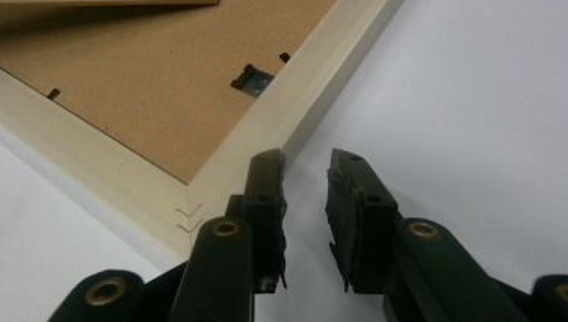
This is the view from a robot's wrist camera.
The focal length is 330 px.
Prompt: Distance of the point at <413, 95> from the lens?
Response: I'd say 15.5 cm.

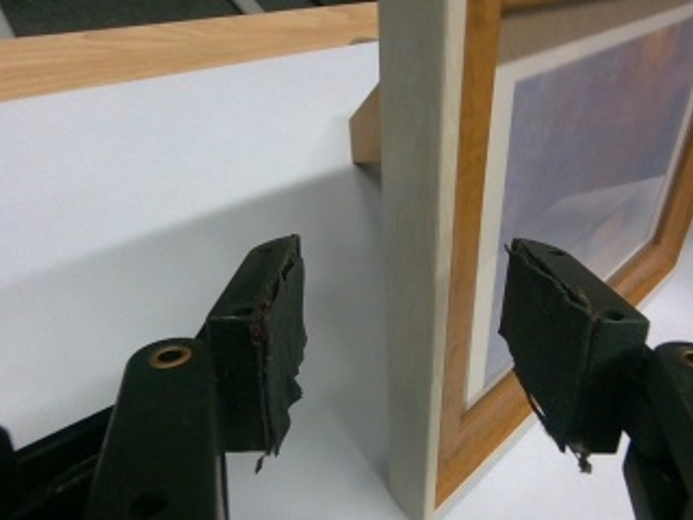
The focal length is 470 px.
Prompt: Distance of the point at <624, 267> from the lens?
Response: I'd say 24.6 cm.

